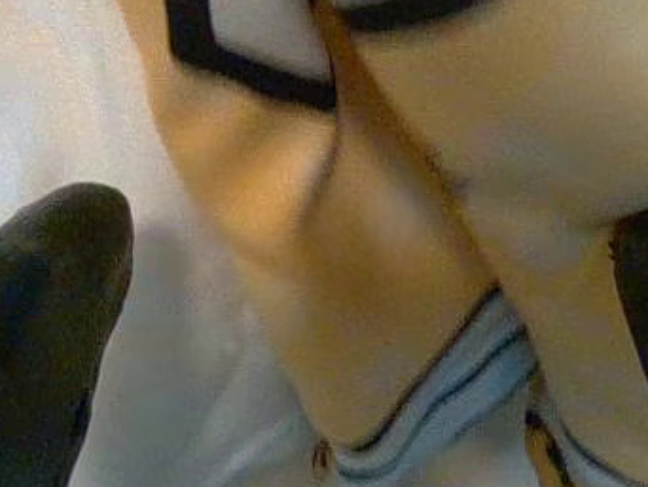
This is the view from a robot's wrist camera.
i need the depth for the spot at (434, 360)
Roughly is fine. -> 14 centimeters.
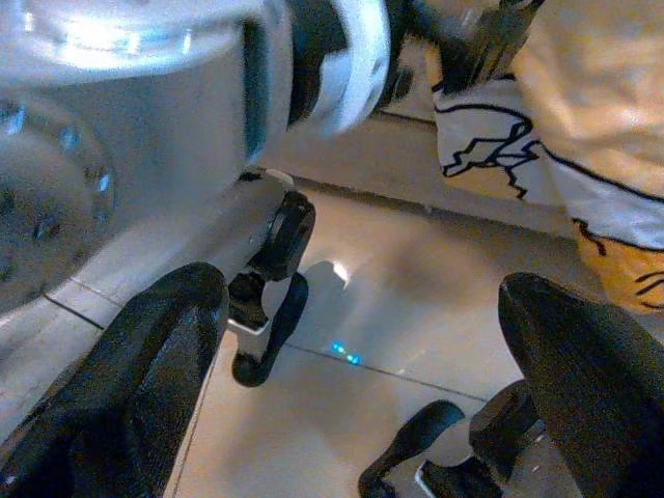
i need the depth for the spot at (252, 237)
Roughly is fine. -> 35 centimeters.
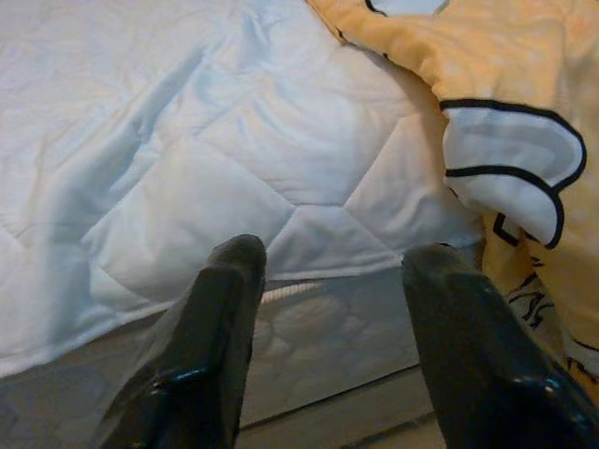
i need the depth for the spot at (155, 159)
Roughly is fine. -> 28 centimeters.
